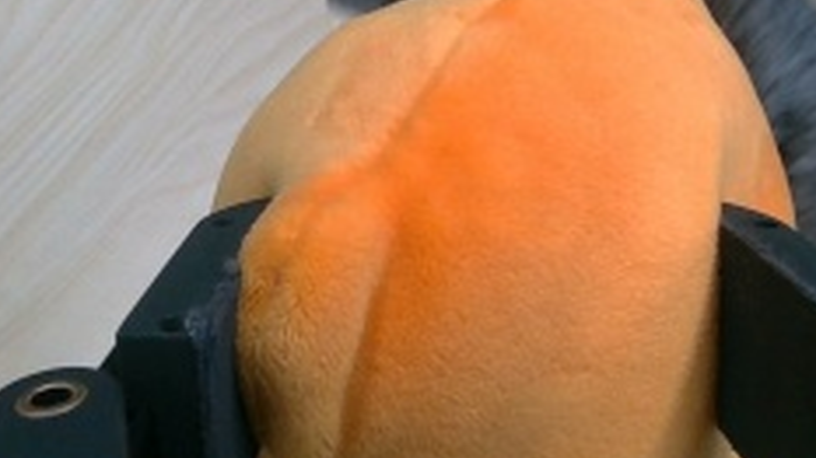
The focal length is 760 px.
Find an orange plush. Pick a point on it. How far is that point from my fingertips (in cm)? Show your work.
Where the fingertips would meet: pixel (481, 253), depth ≈ 11.4 cm
Orange plush: pixel (502, 148), depth ≈ 8.6 cm
Forward = object depth − fingertip depth = 8.6 − 11.4 = -2.8 cm
Right of the fingertips ≈ 0.0 cm
Down from the fingertips ≈ -1.4 cm
Distance = √(forward² + right² + down²) = √((-2.8)² + 0.0² + (-1.4)²) = 3.1 cm
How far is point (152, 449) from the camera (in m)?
0.073
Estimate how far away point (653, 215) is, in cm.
8.4
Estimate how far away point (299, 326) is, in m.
0.080
